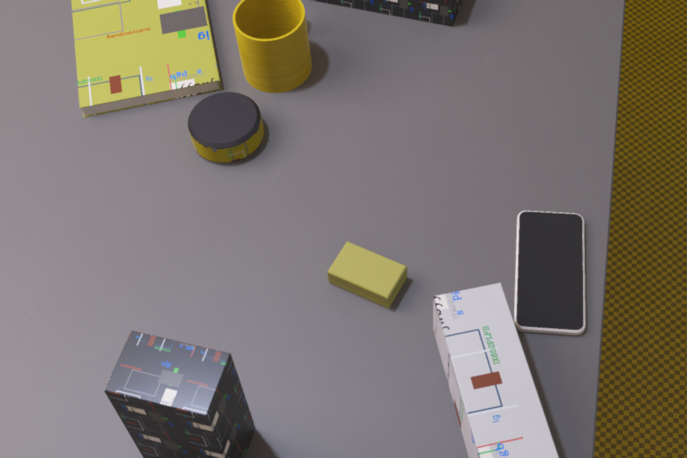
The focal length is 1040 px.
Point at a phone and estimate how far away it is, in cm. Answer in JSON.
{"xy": [549, 273], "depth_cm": 108.0}
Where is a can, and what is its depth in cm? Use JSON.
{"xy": [225, 127], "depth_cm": 118.8}
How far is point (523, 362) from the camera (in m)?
0.958
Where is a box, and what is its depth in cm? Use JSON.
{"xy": [180, 399], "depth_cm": 86.2}
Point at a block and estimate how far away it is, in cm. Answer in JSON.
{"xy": [367, 274], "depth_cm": 107.7}
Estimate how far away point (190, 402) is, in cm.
86.0
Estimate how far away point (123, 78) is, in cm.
126.6
